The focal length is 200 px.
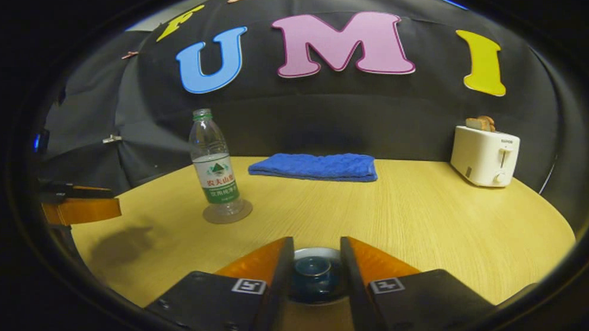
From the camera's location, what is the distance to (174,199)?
42.5 centimetres

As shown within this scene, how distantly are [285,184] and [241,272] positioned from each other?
1.255 ft

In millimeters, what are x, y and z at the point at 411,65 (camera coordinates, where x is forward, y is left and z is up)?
(374, -303, 317)

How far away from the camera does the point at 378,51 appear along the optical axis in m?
0.385

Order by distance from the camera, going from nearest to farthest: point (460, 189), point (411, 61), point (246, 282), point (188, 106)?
point (246, 282) → point (460, 189) → point (411, 61) → point (188, 106)

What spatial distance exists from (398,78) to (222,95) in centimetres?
57.4

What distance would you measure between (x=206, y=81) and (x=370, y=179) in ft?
2.099

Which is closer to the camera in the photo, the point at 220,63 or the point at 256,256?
the point at 256,256

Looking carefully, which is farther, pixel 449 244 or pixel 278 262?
pixel 449 244

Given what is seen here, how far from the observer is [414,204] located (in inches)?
11.64

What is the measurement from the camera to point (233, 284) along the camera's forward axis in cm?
6.8

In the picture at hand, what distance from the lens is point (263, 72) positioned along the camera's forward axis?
0.521 metres

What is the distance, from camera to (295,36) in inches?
16.73

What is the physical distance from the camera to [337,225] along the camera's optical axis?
0.274m

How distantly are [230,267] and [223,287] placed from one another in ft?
0.092

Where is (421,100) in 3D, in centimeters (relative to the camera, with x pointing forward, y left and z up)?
(42.4, -35.5, 21.5)

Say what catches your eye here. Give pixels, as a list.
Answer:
- small dark blue lid knob (313, 266)

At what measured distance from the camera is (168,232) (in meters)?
0.276
